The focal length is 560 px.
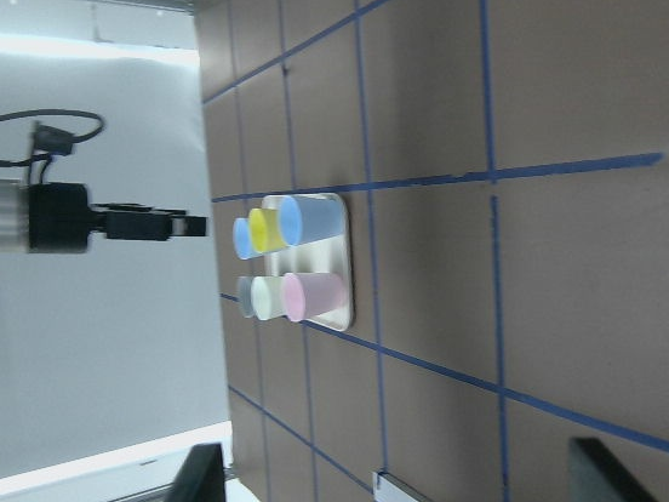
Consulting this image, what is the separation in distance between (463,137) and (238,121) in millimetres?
697

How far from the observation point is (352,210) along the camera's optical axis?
0.854 m

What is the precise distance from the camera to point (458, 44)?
2.054 feet

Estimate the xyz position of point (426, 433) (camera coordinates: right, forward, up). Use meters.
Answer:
(0.122, 0.750, -0.244)

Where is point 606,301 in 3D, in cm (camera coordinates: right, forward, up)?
(24.4, 49.8, -4.5)

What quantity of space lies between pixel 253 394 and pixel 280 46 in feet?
2.481

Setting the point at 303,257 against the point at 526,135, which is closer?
the point at 526,135

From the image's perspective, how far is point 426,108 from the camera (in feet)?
2.244

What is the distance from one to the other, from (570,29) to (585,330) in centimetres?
27.6

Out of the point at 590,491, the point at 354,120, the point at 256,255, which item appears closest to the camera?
the point at 590,491

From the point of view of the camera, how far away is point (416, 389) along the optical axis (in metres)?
0.759

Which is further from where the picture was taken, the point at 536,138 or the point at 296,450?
the point at 296,450

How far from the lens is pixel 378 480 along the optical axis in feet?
2.814

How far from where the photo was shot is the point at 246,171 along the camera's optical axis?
3.954 ft

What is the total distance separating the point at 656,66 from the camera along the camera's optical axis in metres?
0.439

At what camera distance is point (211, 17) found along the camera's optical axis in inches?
50.76

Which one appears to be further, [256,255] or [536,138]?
[256,255]

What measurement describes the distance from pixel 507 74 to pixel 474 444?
16.67 inches

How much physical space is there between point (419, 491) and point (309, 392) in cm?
32.1

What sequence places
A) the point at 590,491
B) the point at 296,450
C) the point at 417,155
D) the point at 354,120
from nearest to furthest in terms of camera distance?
the point at 590,491 < the point at 417,155 < the point at 354,120 < the point at 296,450

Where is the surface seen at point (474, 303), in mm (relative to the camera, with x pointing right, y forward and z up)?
(162, 646, -61)

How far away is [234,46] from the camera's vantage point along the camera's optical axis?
1185 millimetres

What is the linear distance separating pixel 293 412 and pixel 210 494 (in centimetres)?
102.4
